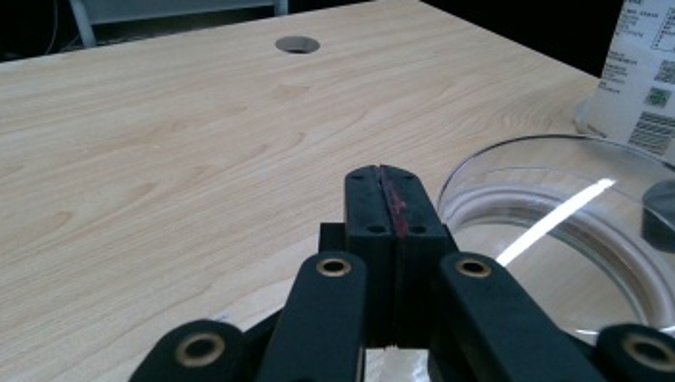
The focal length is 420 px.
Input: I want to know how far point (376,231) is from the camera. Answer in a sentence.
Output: The distance from the camera to point (376,231) is 8.4 centimeters.
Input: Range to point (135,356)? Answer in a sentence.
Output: Point (135,356) has a depth from the camera of 19.0 centimeters.
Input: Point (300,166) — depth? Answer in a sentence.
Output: Looking through the camera, point (300,166) is about 30.0 centimeters away.
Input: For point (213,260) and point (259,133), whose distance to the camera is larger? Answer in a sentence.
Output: From the camera's viewpoint, the farther of point (213,260) and point (259,133) is point (259,133).
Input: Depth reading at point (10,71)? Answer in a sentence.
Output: Point (10,71) sits 36.8 centimeters from the camera.
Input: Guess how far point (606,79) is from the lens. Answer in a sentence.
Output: The camera's distance to point (606,79) comes out to 31.1 centimeters.
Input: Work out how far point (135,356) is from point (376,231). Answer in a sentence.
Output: The actual distance between point (135,356) and point (376,231) is close to 16.0 centimeters.
